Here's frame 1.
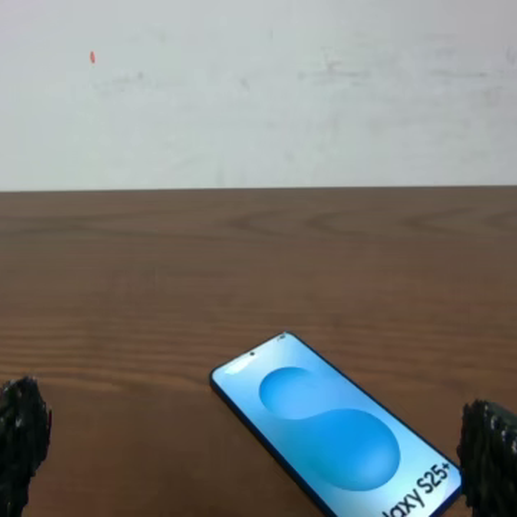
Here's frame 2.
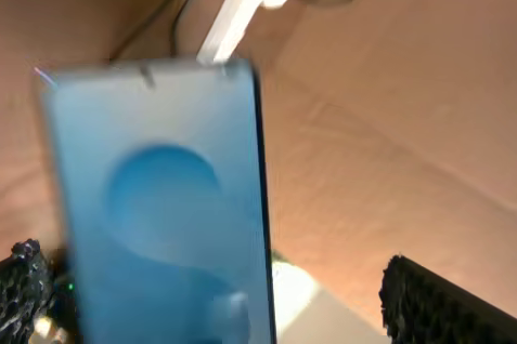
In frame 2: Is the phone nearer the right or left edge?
Left
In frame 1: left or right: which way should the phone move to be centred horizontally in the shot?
Left
